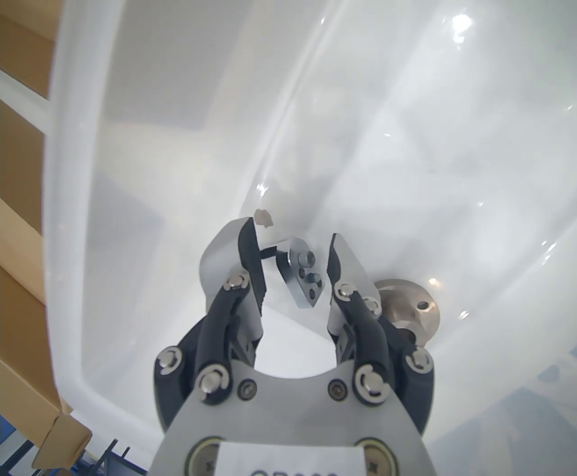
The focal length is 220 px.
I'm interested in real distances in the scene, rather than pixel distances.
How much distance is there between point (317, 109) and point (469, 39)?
0.233 feet

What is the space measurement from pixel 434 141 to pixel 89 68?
7.74 inches

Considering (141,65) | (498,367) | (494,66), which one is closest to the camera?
(494,66)

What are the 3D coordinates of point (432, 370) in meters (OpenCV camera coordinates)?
(0.049, 0.042, 0.067)

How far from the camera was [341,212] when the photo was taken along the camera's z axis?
0.121 meters

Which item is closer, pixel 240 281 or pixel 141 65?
pixel 240 281

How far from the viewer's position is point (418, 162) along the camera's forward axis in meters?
0.105

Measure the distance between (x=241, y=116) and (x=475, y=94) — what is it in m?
0.111

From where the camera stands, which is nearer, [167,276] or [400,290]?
[400,290]

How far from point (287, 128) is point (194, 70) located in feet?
0.189

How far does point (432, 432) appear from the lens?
174 mm

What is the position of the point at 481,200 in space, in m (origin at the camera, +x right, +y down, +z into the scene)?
(0.102, -0.020, 0.105)

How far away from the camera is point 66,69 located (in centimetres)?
11.9

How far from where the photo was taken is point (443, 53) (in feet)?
0.282

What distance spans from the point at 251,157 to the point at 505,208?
0.446 ft

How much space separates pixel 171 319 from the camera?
183mm

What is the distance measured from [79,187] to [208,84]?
122mm

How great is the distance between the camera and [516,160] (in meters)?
0.095

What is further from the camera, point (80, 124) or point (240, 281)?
point (80, 124)

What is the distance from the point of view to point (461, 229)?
11.2 centimetres

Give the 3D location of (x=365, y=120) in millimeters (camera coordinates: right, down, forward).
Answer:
(40, -58, 102)

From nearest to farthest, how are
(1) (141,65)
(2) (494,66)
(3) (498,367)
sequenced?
(2) (494,66)
(1) (141,65)
(3) (498,367)

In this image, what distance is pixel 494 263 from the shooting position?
0.376 feet
